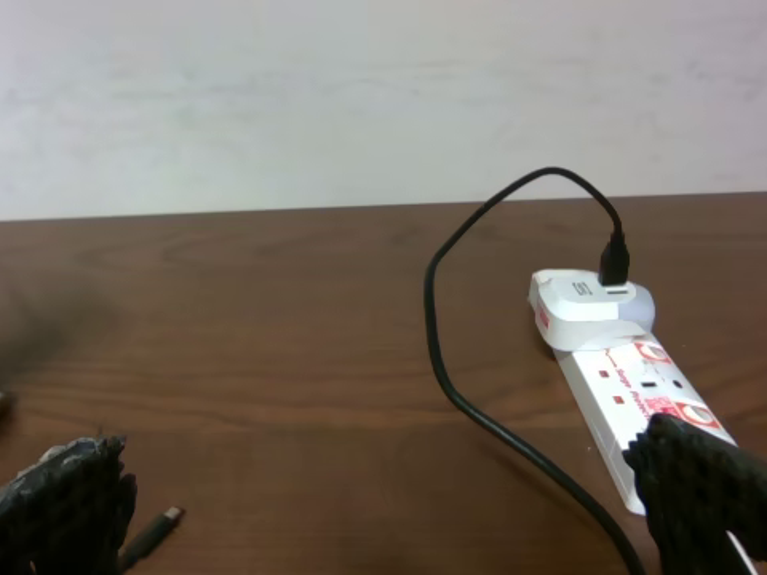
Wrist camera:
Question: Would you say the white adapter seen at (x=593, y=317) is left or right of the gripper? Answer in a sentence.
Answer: In the photo, the white adapter seen at (x=593, y=317) is found to the right of the gripper.

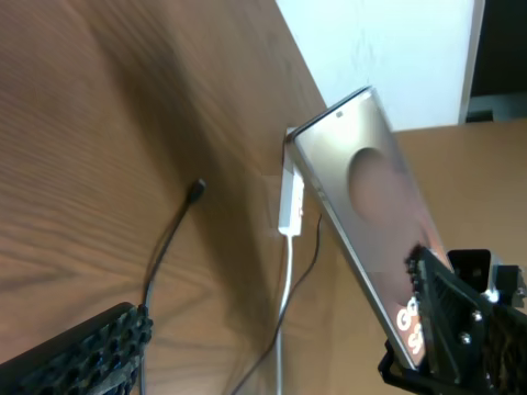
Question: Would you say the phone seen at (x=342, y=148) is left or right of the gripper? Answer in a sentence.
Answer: In the photo, the phone is found to the right of the gripper.

